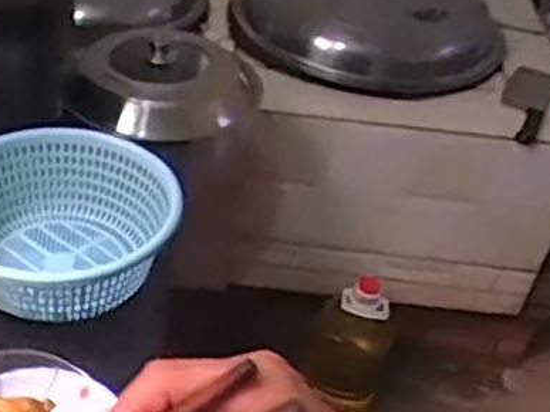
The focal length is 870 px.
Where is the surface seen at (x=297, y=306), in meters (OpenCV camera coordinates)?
(0.045, 0.206, 1.814)

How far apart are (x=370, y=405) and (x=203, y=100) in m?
0.713

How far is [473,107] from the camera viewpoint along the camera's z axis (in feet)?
5.288

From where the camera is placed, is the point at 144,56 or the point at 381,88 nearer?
the point at 144,56

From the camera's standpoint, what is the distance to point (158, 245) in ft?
2.998

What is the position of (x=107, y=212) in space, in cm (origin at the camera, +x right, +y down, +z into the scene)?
(-20.6, 0.8, 105.8)

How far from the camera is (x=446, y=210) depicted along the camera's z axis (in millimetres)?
1645

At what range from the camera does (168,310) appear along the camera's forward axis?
176.0cm

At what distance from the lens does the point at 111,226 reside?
105.8 cm

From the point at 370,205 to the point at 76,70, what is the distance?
63.9 cm

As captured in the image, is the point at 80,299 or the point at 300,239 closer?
the point at 80,299

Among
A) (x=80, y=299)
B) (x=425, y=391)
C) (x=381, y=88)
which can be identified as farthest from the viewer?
(x=425, y=391)

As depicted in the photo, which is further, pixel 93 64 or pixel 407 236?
pixel 407 236

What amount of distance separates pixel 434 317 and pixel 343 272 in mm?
220

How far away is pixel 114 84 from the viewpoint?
1.298 m

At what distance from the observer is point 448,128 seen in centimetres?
156.3

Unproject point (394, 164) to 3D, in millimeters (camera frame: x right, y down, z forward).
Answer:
(208, -74, 1585)

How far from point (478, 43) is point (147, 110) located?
0.764 m

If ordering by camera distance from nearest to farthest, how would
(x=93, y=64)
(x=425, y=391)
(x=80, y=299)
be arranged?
(x=80, y=299)
(x=93, y=64)
(x=425, y=391)

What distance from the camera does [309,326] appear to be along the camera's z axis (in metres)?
1.799

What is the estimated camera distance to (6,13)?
1.128 metres

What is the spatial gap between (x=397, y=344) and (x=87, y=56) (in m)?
0.920

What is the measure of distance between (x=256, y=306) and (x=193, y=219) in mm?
250
